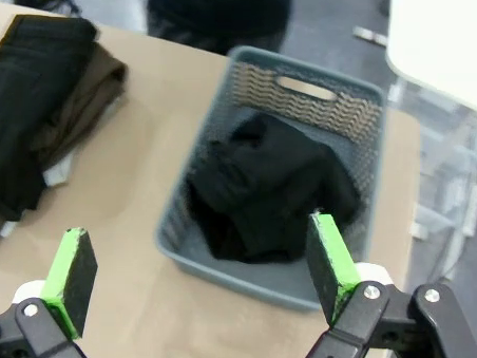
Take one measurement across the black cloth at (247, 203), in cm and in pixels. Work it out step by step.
Actual span ≈ 19.4 cm
Edge pixels: (202, 232), (333, 152)
Span in pixels = √((333 − 202)² + (232 − 152)²) = 153 px
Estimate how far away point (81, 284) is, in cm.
12.2
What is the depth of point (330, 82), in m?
0.519
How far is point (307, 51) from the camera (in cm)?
188.8
